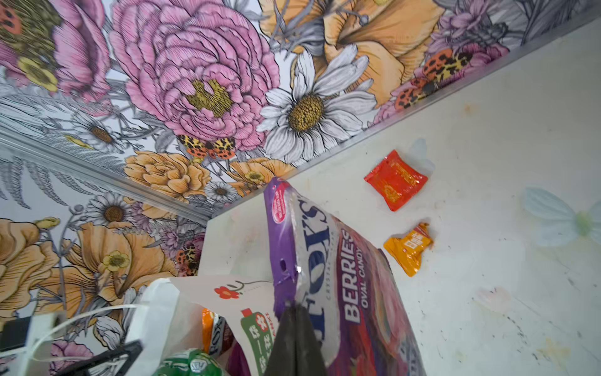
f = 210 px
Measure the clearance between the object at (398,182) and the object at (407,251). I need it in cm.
approx. 5 centimetres
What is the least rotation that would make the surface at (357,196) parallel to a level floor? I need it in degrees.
approx. 0 deg
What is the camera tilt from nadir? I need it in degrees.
approx. 47 deg
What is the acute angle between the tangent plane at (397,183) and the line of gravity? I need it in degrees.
approx. 77 deg
